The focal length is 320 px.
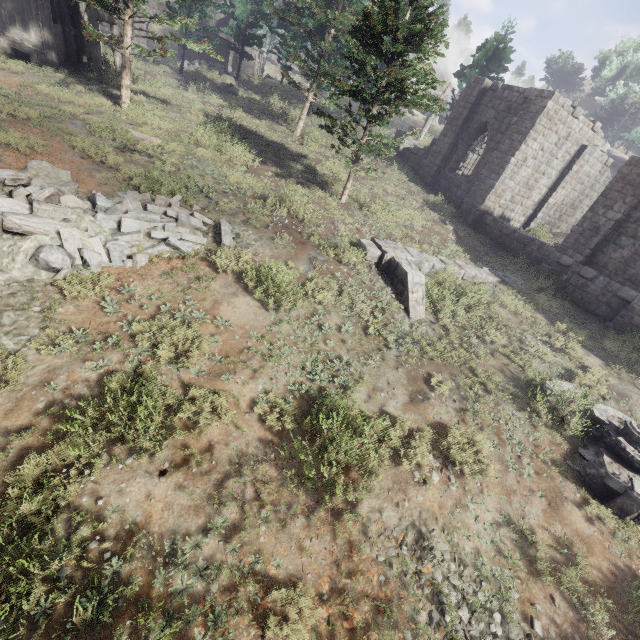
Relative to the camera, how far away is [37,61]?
52.5 ft

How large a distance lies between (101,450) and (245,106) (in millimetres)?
25950

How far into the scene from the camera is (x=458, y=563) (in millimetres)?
5102

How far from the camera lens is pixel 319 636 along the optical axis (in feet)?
13.2

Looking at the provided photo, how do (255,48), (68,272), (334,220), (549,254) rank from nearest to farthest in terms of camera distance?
(68,272) < (334,220) < (549,254) < (255,48)

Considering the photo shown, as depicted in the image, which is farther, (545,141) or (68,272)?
(545,141)

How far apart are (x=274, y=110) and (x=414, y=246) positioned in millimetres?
18191

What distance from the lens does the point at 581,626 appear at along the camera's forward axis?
191 inches

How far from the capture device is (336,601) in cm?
430

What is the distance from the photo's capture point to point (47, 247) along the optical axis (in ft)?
20.8

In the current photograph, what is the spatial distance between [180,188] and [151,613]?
1104 centimetres

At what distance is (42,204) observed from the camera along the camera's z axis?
22.4 feet

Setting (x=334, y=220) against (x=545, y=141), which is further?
(x=545, y=141)

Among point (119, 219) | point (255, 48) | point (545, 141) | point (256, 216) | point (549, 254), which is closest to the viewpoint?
point (119, 219)

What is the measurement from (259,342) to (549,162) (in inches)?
821

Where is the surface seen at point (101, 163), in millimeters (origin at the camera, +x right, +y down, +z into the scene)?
(-6935, -4967, 10156)

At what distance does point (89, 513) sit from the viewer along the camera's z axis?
4.09m

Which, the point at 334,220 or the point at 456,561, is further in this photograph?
the point at 334,220

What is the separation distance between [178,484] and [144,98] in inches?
783

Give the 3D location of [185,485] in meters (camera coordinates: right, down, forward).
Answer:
(-1.99, 2.45, 4.74)

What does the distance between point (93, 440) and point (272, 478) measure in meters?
2.69

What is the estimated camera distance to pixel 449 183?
20.6 m

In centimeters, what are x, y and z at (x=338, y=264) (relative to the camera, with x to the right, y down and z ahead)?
(59, -178, 1029)
